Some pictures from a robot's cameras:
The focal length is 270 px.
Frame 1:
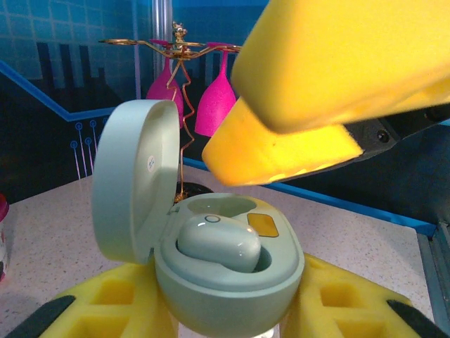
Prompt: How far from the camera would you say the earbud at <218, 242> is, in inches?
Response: roughly 2.5 inches

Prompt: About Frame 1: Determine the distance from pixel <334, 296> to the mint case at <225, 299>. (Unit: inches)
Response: roughly 1.1 inches

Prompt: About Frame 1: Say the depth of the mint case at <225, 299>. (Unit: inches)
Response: roughly 2.2 inches

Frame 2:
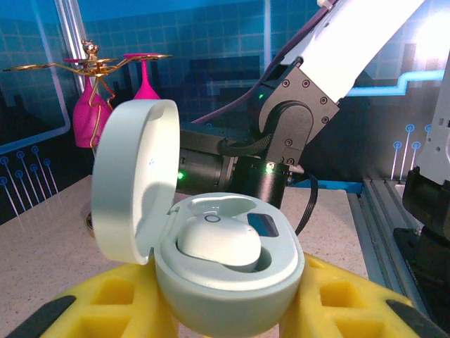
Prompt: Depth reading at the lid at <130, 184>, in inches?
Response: roughly 2.1 inches

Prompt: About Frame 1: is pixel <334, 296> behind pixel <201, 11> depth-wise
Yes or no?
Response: no

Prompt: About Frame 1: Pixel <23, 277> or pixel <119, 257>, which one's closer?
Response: pixel <119, 257>

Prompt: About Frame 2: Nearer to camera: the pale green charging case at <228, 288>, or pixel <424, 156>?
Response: the pale green charging case at <228, 288>

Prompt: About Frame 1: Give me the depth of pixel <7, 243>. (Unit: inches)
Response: roughly 16.7 inches

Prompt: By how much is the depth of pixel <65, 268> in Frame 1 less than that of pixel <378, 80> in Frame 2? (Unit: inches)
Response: 7.4 inches

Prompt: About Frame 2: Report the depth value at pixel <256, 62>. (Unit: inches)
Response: roughly 24.6 inches

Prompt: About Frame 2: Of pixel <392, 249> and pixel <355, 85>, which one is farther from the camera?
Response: pixel <355, 85>

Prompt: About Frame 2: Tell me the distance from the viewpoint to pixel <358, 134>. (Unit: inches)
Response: roughly 24.4 inches

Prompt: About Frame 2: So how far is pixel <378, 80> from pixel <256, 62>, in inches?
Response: roughly 10.4 inches

